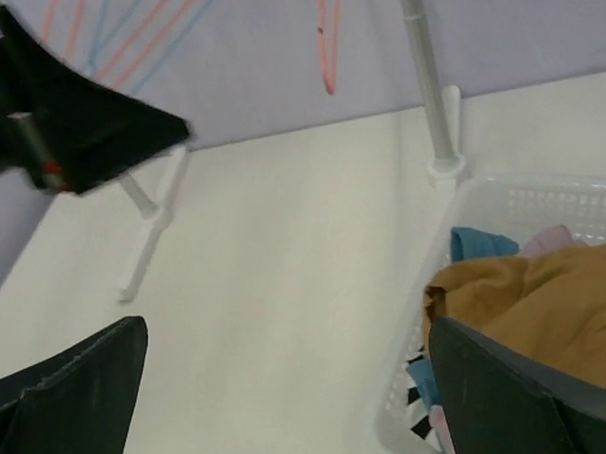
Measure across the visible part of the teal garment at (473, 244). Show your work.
Actual size ≈ 6.3 cm
Edges: (450, 244), (517, 244)
Size in pixels = 517 - 450 = 67 px
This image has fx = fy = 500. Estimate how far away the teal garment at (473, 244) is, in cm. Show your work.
Depth = focal length * actual size / size in pixels = 500 * 6.3 / 67 = 47.0 cm
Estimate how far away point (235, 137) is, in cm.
98.0
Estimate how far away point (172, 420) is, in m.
0.639
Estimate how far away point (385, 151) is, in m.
0.815
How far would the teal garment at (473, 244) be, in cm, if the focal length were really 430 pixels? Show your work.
Depth = focal length * actual size / size in pixels = 430 * 6.3 / 67 = 40.4 cm
